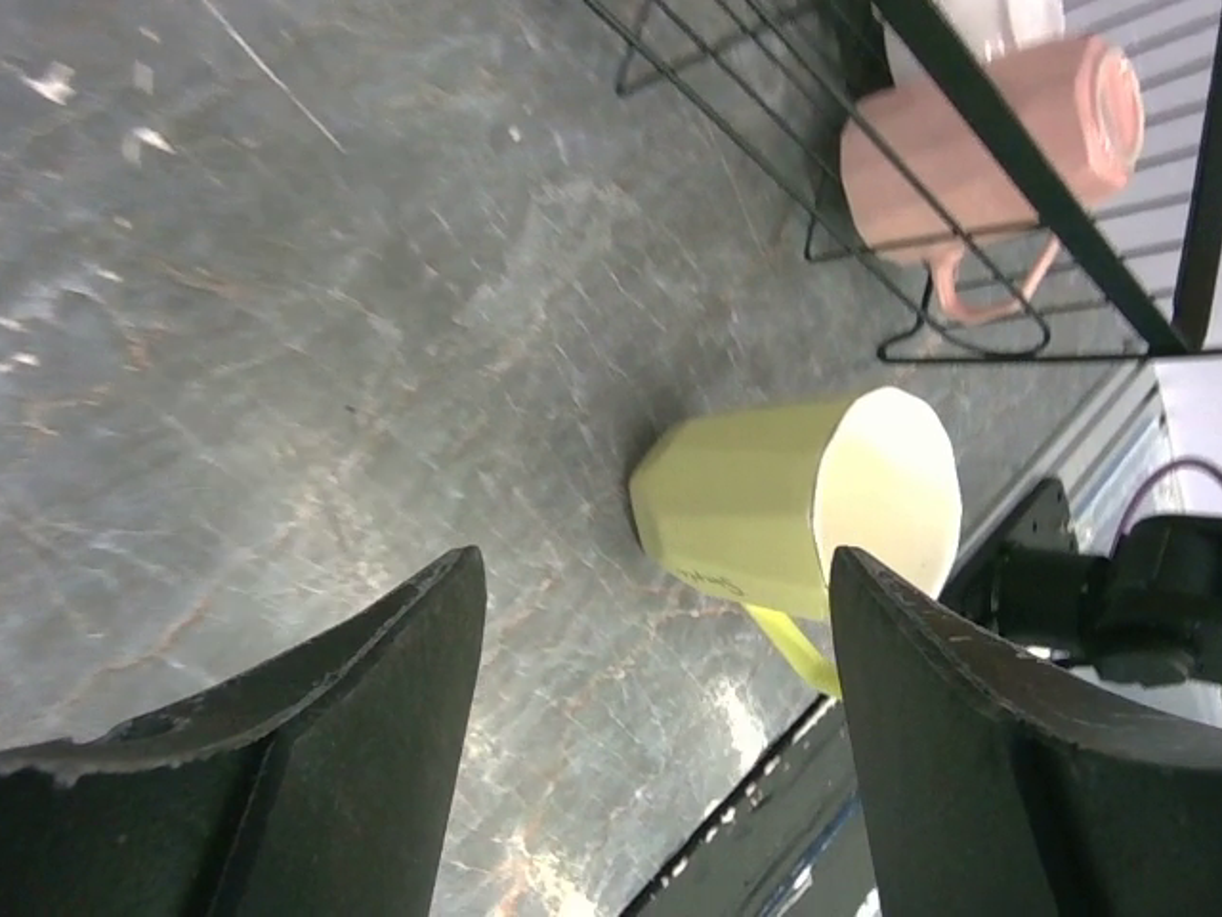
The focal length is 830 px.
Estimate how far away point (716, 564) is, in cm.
29.6
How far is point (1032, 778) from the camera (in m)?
0.07
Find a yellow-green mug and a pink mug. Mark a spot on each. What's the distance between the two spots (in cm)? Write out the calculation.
Yellow-green mug: at (764, 486), depth: about 27.1 cm
Pink mug: at (1068, 81), depth: about 31.8 cm
Difference across the image: about 19.9 cm
Depth difference = 31.8 - 27.1 = 4.7 cm
Straight-line distance = sqrt(difference across the image^2 + depth difference^2) = sqrt(19.9^2 + 4.7^2) = 20.4 cm
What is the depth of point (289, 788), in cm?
7.1
